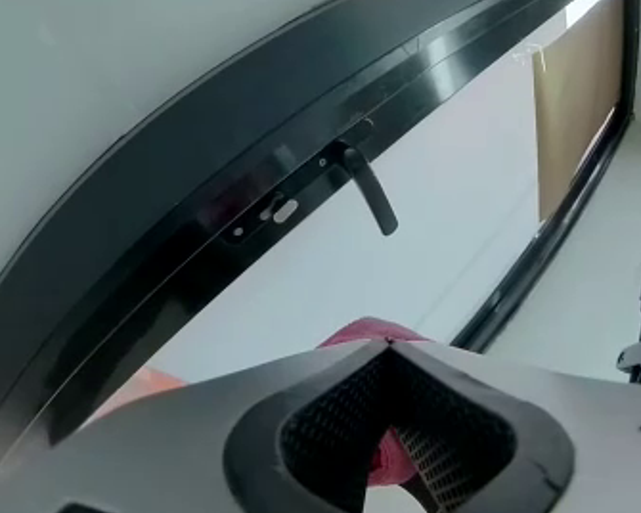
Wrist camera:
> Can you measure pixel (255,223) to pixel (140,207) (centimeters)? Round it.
I'd say 10 centimeters.
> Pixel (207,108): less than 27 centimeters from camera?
Yep.
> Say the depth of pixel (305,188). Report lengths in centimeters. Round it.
Estimated at 29 centimeters.
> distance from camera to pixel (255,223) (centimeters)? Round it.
29 centimeters.
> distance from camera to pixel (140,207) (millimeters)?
Its depth is about 228 millimeters.
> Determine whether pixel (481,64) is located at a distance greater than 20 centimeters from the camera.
Yep.
